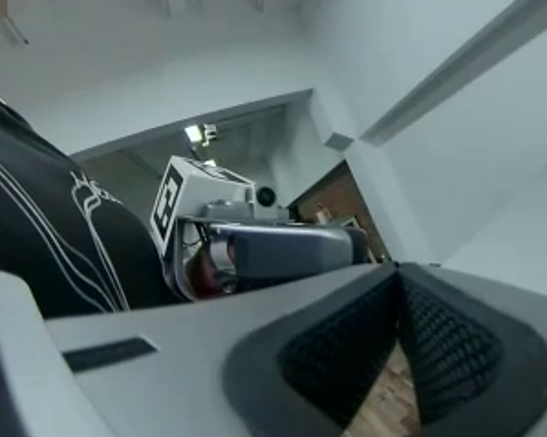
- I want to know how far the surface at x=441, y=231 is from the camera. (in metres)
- 1.88 meters
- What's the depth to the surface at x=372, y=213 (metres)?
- 2.46 meters
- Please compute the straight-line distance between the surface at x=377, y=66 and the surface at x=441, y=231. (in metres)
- 1.34 meters
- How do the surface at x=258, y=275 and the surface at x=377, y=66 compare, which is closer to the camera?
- The surface at x=258, y=275
